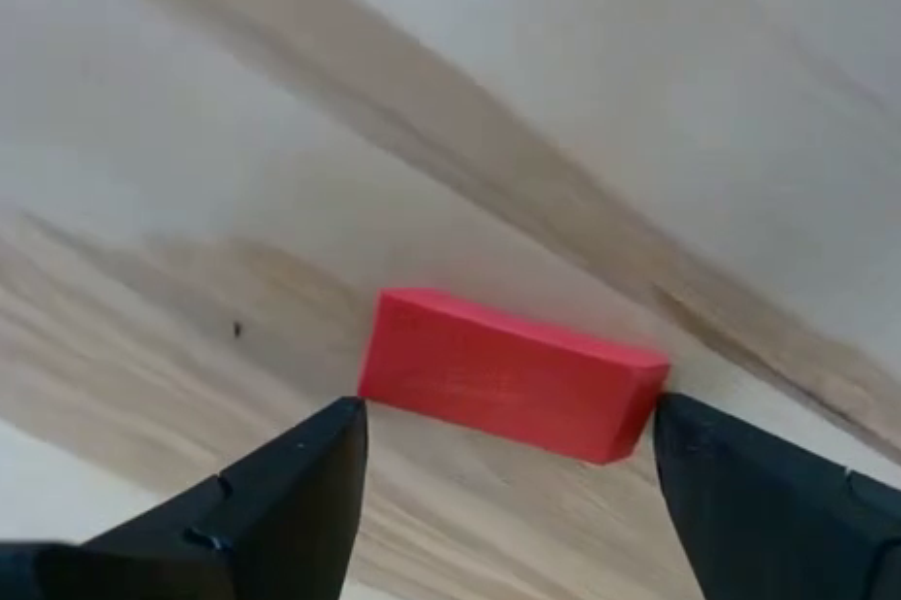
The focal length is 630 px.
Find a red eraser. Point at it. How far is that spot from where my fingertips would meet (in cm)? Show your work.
Where the fingertips would meet: at (513, 426), depth ≈ 11.0 cm
Red eraser: at (509, 379), depth ≈ 9.9 cm
Ahead = object depth - fingertip depth = 9.9 - 11.0 = -1.1 cm
Right of the fingertips ≈ -0.1 cm
Down from the fingertips ≈ -0.9 cm
Total distance = √(ahead² + right² + down²) = √((-1.1)² + (-0.1)² + (-0.9)²) = 1.4 cm
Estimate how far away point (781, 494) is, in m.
0.070
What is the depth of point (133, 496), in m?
0.131
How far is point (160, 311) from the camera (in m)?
0.113
